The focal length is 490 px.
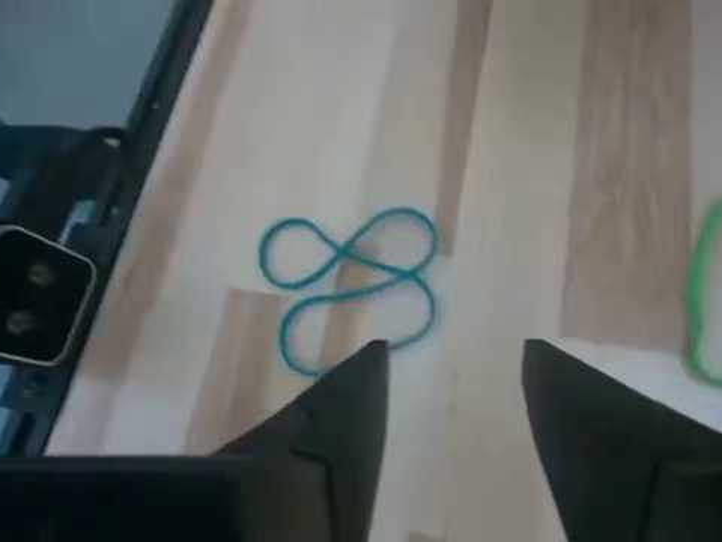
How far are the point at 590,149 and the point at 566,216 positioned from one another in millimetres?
32

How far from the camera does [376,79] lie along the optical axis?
0.225m

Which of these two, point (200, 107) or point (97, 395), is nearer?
point (97, 395)

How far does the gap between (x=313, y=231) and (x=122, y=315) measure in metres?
0.085

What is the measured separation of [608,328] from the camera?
171 millimetres

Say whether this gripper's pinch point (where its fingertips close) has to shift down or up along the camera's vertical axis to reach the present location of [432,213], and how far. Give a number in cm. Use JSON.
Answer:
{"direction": "up", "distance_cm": 4.3}

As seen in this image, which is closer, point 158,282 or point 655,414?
point 655,414

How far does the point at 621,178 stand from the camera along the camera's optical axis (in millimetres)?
188

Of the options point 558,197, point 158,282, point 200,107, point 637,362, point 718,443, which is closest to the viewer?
point 718,443

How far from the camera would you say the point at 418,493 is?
0.166 m

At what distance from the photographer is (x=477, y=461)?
0.543 feet

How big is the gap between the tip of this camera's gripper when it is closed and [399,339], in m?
0.078

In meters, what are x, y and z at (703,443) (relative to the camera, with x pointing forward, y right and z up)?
(0.058, 0.044, -0.022)

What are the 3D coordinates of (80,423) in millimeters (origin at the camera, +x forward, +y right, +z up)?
(198, -106, -58)

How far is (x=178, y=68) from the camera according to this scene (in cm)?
24.8

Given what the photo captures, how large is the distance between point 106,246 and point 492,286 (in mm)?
161

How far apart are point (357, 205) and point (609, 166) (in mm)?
105

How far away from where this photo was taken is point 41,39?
271 mm

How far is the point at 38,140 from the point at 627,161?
237 mm

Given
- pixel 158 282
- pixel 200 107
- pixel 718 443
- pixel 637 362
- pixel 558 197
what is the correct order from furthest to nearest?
pixel 200 107, pixel 158 282, pixel 558 197, pixel 637 362, pixel 718 443

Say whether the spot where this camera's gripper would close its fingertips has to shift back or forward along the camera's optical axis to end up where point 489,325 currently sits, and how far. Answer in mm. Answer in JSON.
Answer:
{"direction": "forward", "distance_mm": 72}

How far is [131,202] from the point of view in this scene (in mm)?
226

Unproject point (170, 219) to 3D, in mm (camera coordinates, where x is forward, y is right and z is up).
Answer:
(220, -81, 22)

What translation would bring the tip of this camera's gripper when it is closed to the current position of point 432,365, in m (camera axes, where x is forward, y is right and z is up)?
(0.072, 0.005, -0.015)

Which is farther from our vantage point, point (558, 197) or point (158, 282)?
point (158, 282)

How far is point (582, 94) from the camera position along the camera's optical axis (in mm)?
203

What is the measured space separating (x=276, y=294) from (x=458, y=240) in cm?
7.6
